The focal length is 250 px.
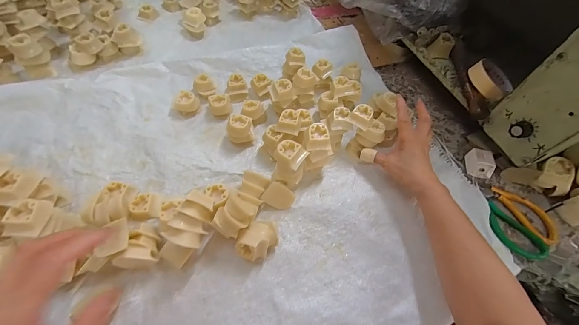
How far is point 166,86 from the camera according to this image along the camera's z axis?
0.505 metres

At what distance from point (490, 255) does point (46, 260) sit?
0.405m

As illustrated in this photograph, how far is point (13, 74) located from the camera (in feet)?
1.608

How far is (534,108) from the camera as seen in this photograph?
14.97 inches

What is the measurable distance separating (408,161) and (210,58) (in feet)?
1.443

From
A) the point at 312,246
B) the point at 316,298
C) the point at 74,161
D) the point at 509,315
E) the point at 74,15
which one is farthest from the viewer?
the point at 74,15

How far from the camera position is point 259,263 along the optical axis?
1.157ft

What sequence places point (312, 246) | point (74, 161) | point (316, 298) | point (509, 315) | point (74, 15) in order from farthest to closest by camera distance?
point (74, 15) → point (74, 161) → point (312, 246) → point (316, 298) → point (509, 315)

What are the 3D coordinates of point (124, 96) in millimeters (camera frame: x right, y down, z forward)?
(-317, -127, 486)

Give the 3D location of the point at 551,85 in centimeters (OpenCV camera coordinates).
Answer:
(36.6, -10.8, 35.5)

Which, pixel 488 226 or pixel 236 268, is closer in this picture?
pixel 236 268

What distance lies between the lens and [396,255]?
368mm

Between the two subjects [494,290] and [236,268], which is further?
[236,268]

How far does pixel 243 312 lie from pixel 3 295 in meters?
0.229

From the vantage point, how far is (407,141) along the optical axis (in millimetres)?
384

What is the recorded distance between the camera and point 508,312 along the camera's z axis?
23.8 cm

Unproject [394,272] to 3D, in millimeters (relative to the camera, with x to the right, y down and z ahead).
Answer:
(148, 155, 358)

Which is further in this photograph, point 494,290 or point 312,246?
point 312,246

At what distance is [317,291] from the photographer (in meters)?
0.339

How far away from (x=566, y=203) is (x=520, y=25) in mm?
408

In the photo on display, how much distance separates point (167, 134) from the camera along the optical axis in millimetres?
454

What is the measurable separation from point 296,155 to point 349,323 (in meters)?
0.230

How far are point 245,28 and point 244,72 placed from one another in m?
0.158
